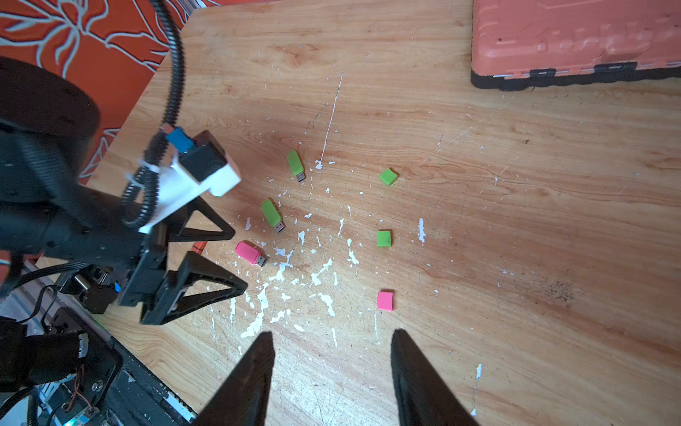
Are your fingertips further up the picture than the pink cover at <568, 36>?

no

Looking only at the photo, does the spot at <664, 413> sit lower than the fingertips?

yes

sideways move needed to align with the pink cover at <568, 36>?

250 mm to the right

